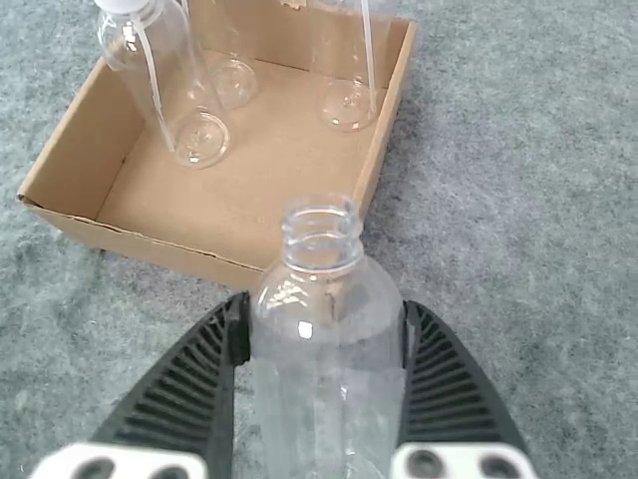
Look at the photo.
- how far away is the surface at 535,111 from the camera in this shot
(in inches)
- about 11.3 in
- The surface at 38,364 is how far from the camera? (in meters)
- about 0.224 m
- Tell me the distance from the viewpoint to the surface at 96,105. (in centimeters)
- about 23.7 cm
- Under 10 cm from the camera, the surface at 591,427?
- no
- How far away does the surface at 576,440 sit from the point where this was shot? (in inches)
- about 8.0 in
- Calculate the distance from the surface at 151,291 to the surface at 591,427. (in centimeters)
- about 22.5 cm
